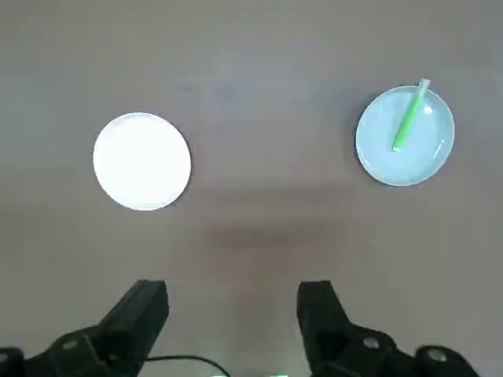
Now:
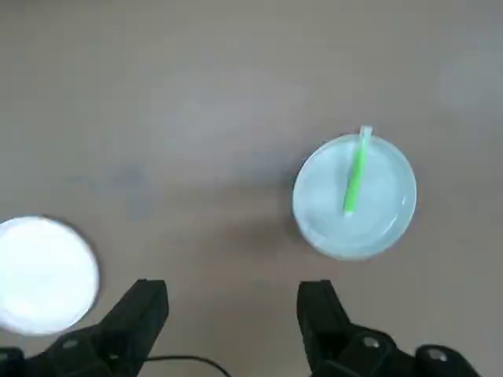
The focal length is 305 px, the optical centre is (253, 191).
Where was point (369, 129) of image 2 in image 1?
[427, 82]
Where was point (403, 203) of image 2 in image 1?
[442, 147]
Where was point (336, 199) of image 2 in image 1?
[389, 137]
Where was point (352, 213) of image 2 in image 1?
[400, 150]
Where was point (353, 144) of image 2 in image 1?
[410, 94]
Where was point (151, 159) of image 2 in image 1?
[247, 85]
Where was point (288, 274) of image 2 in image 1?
[341, 194]
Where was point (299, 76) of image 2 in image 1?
[376, 32]
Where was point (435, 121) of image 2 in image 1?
[478, 84]
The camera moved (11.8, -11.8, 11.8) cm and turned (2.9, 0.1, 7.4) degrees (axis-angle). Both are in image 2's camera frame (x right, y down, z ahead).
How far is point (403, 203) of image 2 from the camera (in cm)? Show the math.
Match in image 1: (442, 147)
Lens distortion: small
Corrected for the turn = (442, 147) rotated by (-2.9, -0.1, -7.4) degrees = (434, 139)
Disparity in y = 139 - 203 = -64 px
Pixels from centre = 139 - 191 = -52 px
Depth = (focal length × move down - pixels from centre × move ahead) / disparity = (305 × (-11.8) - (-52) × 11.8) / (-64) = (-3599 - (-613.6)) / (-64) = -2985.4 / (-64) = 46.6 cm
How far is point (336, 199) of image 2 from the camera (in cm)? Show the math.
Match in image 1: (389, 137)
Lens distortion: small
Corrected for the turn = (389, 137) rotated by (-2.9, -0.1, -7.4) degrees = (380, 136)
Disparity in y = 136 - 199 = -63 px
Pixels from centre = 136 - 191 = -55 px
Depth = (focal length × move down - pixels from centre × move ahead) / disparity = (305 × (-11.8) - (-55) × 11.8) / (-63) = (-3599 - (-649)) / (-63) = -2950 / (-63) = 46.8 cm
